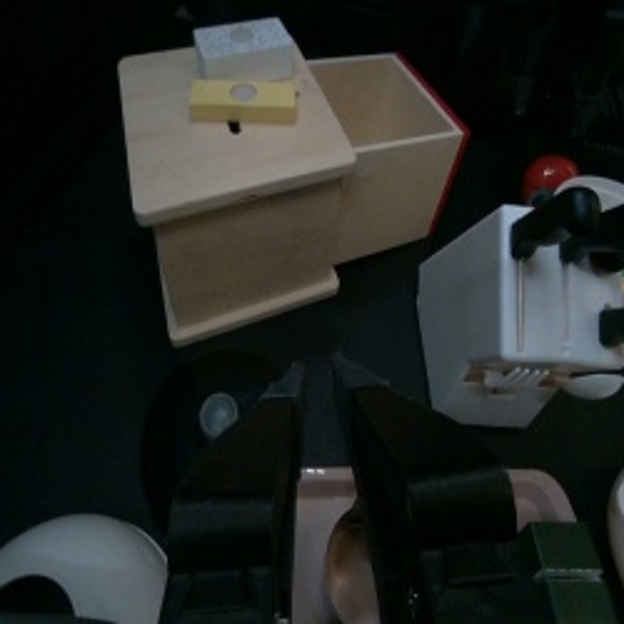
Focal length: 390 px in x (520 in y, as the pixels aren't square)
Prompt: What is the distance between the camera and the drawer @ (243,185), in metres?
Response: 0.242 meters

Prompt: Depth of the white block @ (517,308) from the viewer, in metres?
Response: 0.208 meters

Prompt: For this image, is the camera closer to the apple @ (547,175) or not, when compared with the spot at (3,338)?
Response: no

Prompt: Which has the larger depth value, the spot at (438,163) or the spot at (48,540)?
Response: the spot at (438,163)

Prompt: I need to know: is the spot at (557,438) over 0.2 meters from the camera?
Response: yes

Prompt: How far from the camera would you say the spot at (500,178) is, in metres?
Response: 0.432 meters

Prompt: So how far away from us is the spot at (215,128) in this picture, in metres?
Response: 0.268 meters

